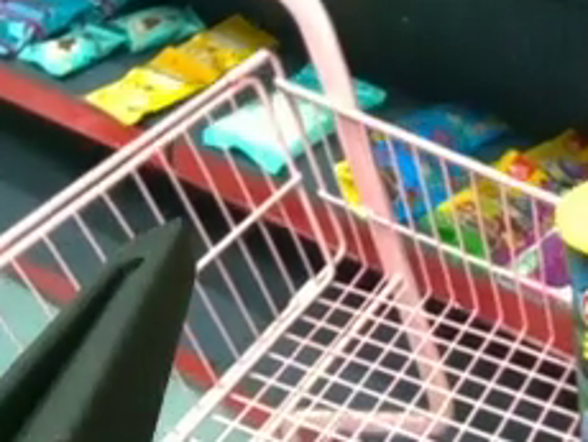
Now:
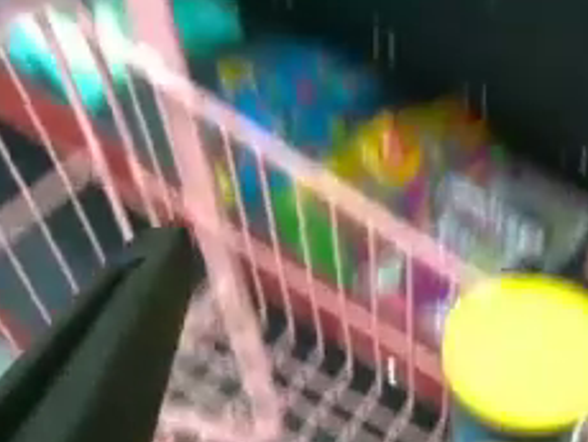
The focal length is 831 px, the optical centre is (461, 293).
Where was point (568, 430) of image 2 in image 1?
out of view
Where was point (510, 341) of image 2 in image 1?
out of view
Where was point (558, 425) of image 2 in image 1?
out of view
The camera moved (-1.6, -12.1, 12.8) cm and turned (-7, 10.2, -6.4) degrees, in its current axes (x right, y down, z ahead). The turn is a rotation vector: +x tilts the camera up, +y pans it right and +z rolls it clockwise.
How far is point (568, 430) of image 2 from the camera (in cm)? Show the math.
In image 1: out of view, so can't triangulate
Depth ≈ 32.9 cm
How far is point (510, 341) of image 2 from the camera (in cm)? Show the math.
In image 1: out of view, so can't triangulate
Depth ≈ 34.6 cm
